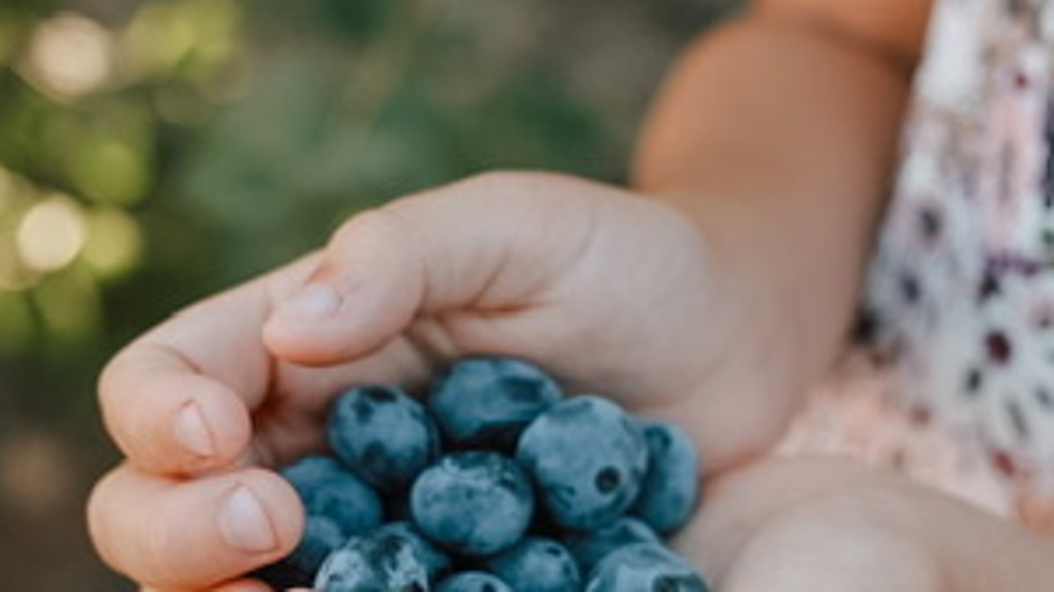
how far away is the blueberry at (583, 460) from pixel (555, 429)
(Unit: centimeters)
Somewhere around 0.6cm.
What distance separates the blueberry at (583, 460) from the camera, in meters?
Maybe 0.289m.
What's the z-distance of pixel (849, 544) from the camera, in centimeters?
It's about 27.5cm away.
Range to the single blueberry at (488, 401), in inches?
Roughly 11.8in from the viewpoint.
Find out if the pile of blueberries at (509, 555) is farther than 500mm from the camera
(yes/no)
No
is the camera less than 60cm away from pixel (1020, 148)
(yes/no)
Yes
